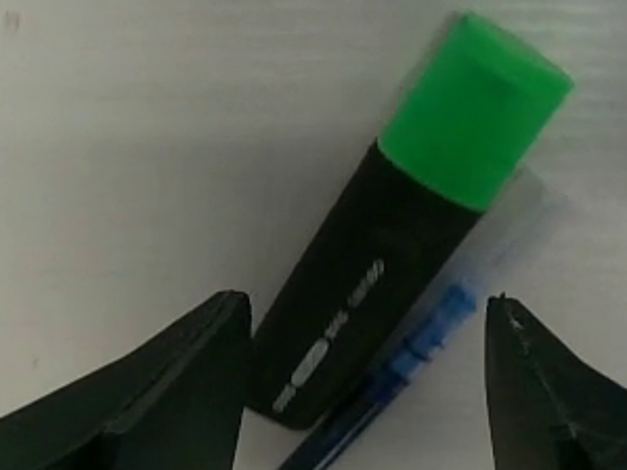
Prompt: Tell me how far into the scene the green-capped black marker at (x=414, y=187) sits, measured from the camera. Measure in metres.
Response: 0.166 metres.

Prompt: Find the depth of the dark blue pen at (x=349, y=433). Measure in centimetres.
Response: 20.6 centimetres.

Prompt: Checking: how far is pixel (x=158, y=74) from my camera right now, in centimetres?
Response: 17.6 centimetres.

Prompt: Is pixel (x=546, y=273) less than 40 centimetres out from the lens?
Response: Yes.

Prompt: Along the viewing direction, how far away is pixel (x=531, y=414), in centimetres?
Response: 9.4 centimetres.

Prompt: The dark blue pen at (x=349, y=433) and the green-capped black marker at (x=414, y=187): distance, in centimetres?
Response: 7.2 centimetres.

